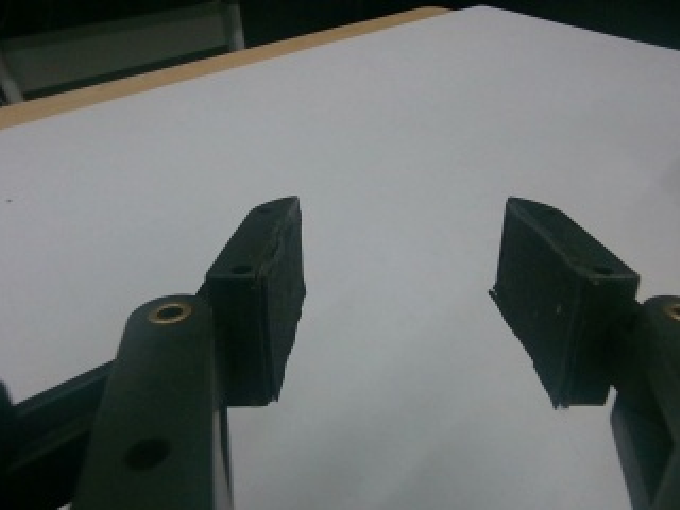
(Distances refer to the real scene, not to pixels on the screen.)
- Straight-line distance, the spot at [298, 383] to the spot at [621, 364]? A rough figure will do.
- 12 cm
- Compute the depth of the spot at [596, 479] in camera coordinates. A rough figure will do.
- 14 cm
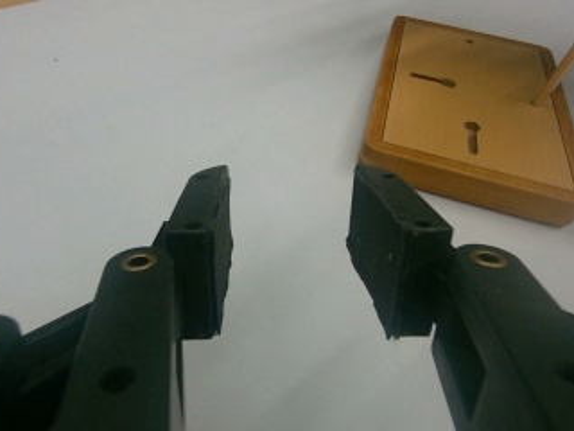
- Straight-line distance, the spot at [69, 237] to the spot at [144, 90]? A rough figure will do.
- 13 cm
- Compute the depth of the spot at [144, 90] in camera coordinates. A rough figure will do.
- 27 cm
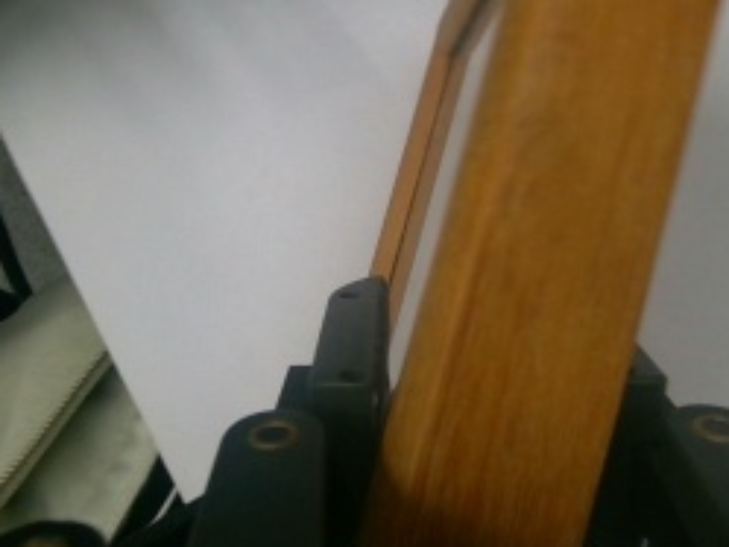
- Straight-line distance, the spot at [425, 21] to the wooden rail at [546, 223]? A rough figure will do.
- 16 cm
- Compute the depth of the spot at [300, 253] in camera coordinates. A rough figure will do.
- 21 cm
